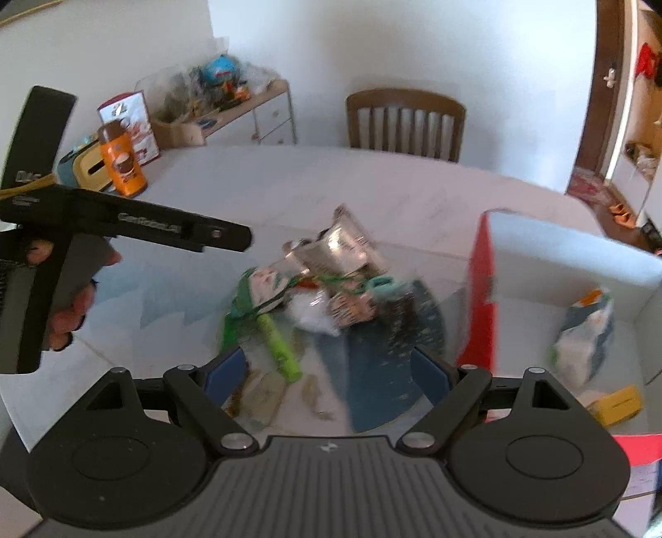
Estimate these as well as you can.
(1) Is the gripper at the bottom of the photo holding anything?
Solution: No, its jaws are open and nothing is held between them.
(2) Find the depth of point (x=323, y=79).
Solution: Roughly 1123 mm from the viewpoint.
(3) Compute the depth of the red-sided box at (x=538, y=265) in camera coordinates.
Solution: About 288 mm from the camera.
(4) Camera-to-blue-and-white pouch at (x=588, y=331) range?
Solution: Maybe 215 mm.
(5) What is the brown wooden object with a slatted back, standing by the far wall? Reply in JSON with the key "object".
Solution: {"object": "chair"}
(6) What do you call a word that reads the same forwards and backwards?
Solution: It is called a palindrome.
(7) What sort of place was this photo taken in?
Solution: It looks like a room in a home, with a doorway off to one side.
